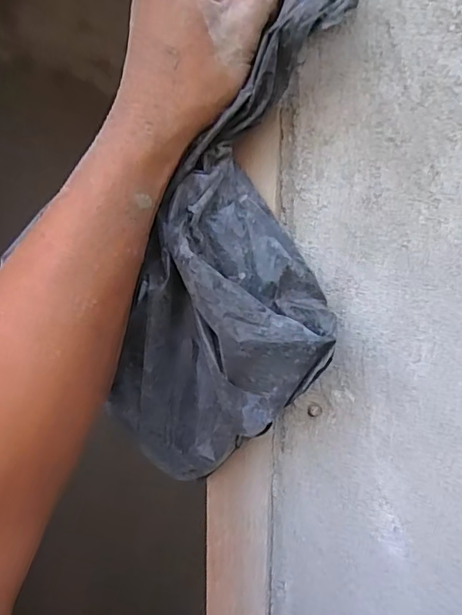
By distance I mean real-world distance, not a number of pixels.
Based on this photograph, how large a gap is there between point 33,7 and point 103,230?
1091 mm

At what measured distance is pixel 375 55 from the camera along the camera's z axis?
0.896 feet

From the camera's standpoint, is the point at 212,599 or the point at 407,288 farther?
the point at 212,599

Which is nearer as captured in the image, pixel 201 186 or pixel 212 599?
pixel 201 186

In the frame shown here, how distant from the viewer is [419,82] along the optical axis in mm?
267

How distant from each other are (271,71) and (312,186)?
66mm

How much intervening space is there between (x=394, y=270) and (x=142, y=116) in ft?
0.498

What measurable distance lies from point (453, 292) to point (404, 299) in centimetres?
2.5

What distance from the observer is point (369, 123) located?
27.7cm

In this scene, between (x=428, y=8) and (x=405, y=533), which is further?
(x=405, y=533)

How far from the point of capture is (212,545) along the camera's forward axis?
0.342 meters

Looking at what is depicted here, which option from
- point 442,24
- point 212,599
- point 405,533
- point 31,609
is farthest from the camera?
point 31,609

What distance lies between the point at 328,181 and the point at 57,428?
191 mm

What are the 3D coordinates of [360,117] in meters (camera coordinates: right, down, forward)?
(0.070, -0.101, 0.279)

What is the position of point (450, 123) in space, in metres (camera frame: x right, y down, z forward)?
(0.112, -0.093, 0.263)

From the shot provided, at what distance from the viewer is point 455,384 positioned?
274 mm

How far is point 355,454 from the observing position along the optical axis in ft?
0.979

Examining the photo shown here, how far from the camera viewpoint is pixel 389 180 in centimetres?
27.7

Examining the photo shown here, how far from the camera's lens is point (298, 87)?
0.953ft

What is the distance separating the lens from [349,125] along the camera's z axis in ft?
0.922

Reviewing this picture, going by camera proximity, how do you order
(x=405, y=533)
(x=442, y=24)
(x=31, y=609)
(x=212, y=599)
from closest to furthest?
(x=442, y=24) → (x=405, y=533) → (x=212, y=599) → (x=31, y=609)

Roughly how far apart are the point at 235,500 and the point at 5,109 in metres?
1.025

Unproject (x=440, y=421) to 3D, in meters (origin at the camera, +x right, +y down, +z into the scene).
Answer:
(0.116, 0.063, 0.278)
